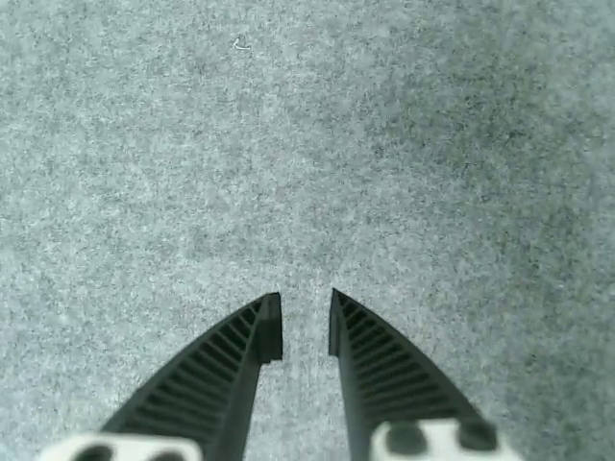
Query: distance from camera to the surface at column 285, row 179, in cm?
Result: 24.4
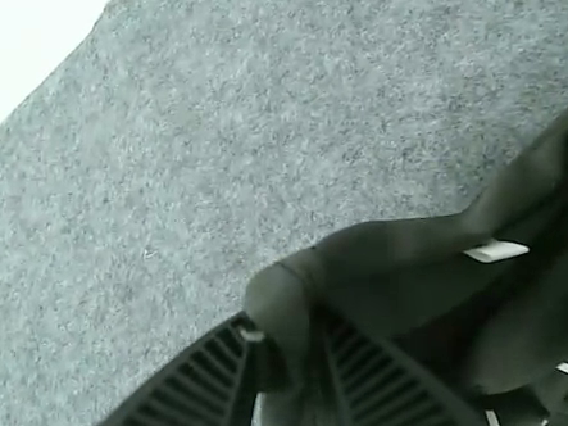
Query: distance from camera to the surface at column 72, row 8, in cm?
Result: 39.7
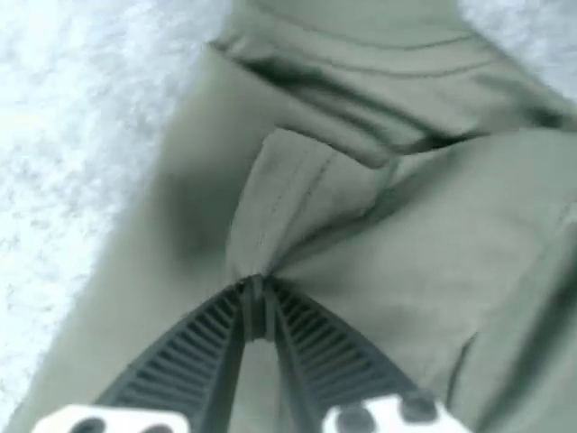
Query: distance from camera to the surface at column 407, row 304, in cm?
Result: 13.7
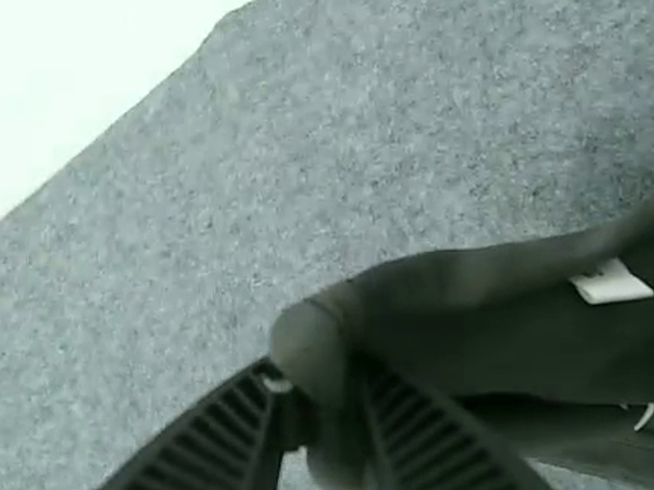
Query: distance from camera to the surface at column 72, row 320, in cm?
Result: 45.6
